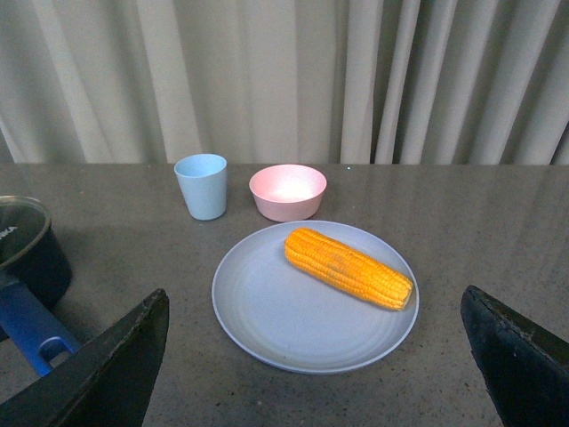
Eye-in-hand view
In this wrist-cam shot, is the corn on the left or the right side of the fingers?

right

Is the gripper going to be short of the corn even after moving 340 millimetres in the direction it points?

nope

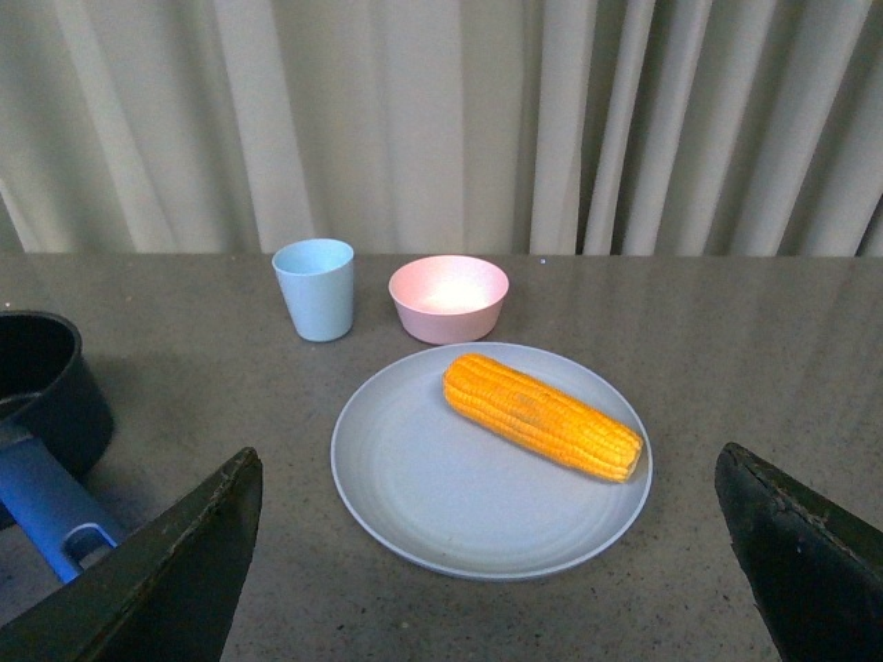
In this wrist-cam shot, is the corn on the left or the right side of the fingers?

right

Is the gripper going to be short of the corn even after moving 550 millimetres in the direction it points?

nope

